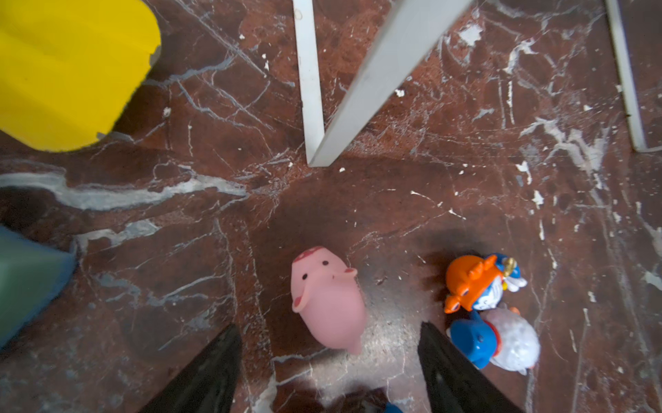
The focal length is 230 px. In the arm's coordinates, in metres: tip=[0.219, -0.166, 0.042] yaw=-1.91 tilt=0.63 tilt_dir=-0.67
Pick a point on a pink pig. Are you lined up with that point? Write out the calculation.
Pink pig: pixel (327, 297)
Where the gripper would land if lowered vertically: (321, 327)
Error right in the image: about 0.002 m
Error up in the image: about 0.012 m
Image right, in the arm's axes = (cos(yaw), sin(yaw)) = (cos(-1.91), sin(-1.91)) = (-0.333, -0.943)
Image up, in the arm's axes = (-sin(yaw), cos(yaw)) = (0.943, -0.333)
Move = error right * image right + error up * image up = 0.002 * (-0.333, -0.943) + 0.012 * (0.943, -0.333) = (0.011, -0.006) m
New position = tip + move = (0.219, -0.166) + (0.011, -0.006) = (0.230, -0.172) m
Distance to move = sqrt(0.011^2 + (-0.006)^2) = 0.013 m
Lined up (within 0.02 m)? 0.013 < 0.02, so yes
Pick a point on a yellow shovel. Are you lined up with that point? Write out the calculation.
Yellow shovel: pixel (79, 49)
Where the gripper would land if lowered vertically: (321, 327)
Error right in the image: about -0.109 m
Error up in the image: about 0.117 m
Image right, in the arm's axes = (cos(yaw), sin(yaw)) = (cos(-1.91), sin(-1.91)) = (-0.333, -0.943)
Image up, in the arm's axes = (-sin(yaw), cos(yaw)) = (0.943, -0.333)
Move = error right * image right + error up * image up = -0.109 * (-0.333, -0.943) + 0.117 * (0.943, -0.333) = (0.147, 0.064) m
New position = tip + move = (0.219, -0.166) + (0.147, 0.064) = (0.366, -0.102) m
Distance to move = sqrt(0.147^2 + 0.064^2) = 0.160 m
Lined up (within 0.02 m)? 0.160 >= 0.02, so no
